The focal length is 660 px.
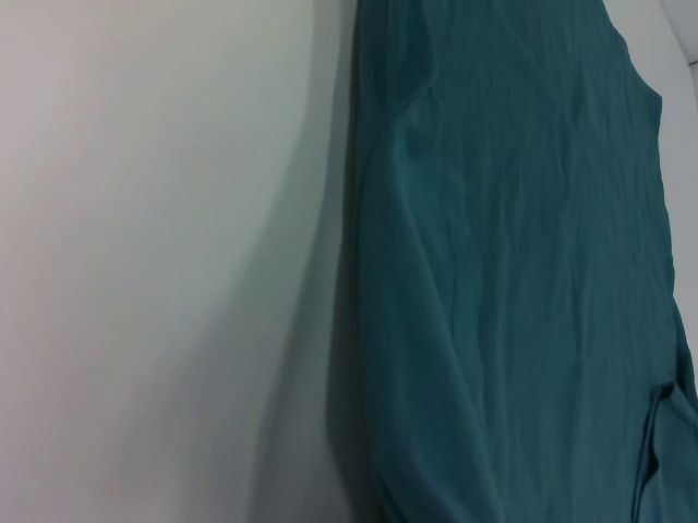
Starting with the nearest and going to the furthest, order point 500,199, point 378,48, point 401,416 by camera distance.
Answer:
point 401,416 < point 378,48 < point 500,199

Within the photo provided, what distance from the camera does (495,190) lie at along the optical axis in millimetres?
379

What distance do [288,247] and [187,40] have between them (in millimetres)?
75

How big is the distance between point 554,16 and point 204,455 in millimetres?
499

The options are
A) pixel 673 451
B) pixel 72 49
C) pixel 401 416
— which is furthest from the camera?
pixel 673 451

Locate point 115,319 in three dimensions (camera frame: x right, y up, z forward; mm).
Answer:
(-58, -14, 172)

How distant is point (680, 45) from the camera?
1088 millimetres

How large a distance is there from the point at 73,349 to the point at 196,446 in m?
0.044

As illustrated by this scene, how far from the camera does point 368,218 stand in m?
0.264

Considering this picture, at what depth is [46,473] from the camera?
0.490 feet

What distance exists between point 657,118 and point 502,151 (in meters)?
0.477

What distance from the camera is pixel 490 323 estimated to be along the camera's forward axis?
0.332 m

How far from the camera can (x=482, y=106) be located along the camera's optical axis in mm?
393

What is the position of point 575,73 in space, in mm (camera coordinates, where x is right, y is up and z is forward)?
(196, 162, 564)

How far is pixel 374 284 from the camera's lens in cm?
26.0

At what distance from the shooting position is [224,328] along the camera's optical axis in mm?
200

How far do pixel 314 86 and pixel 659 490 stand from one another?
392 mm

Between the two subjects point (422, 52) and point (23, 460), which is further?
point (422, 52)

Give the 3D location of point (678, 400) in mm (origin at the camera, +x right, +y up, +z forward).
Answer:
(278, -112, 553)

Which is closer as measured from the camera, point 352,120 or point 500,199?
point 352,120

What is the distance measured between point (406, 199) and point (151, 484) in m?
0.170

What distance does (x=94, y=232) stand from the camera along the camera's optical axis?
17.3 cm
